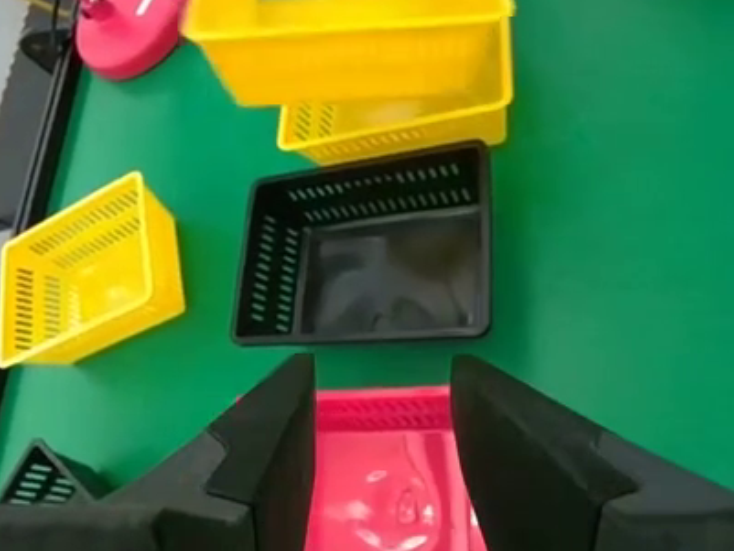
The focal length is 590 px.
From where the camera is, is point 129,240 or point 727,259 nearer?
point 727,259

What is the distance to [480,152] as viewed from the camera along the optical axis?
32.8 centimetres

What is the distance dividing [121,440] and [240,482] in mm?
421

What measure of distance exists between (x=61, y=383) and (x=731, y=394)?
468 mm

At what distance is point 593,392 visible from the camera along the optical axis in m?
0.321

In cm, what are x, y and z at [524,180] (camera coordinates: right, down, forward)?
(9.8, -6.0, 38.0)

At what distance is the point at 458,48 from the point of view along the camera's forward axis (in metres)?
0.309

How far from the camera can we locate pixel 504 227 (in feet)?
1.224

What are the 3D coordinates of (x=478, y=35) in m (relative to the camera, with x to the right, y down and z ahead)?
(0.055, -0.120, 0.301)

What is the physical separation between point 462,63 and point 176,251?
26.5cm

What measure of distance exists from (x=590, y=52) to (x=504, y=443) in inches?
14.80

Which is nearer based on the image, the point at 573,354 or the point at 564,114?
the point at 573,354

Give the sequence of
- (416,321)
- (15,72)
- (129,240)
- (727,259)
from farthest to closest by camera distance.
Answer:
(15,72)
(129,240)
(416,321)
(727,259)

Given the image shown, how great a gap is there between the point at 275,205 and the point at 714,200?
0.258 meters

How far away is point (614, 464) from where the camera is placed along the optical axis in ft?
0.215

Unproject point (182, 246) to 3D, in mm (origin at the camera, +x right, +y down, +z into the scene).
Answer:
(-151, -24, 476)

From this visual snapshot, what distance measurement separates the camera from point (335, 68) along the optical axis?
322mm

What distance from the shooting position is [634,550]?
54 mm

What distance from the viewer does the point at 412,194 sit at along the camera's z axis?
37.6 cm

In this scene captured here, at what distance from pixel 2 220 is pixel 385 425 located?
7.119 feet

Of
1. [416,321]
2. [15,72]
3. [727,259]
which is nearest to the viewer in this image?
[727,259]

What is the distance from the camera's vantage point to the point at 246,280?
0.366m
